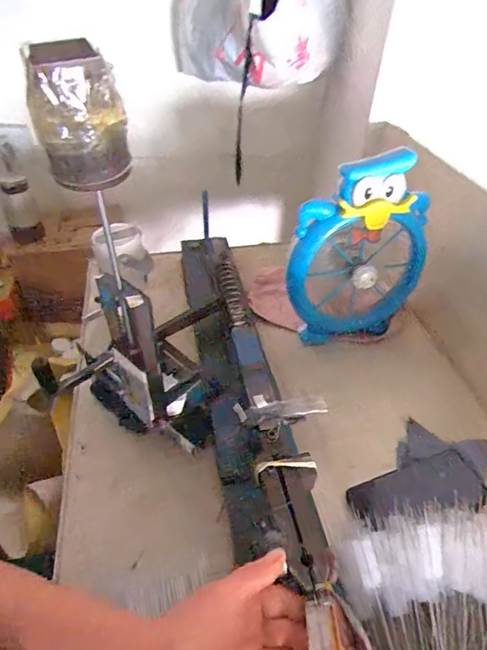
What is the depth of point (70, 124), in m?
0.274
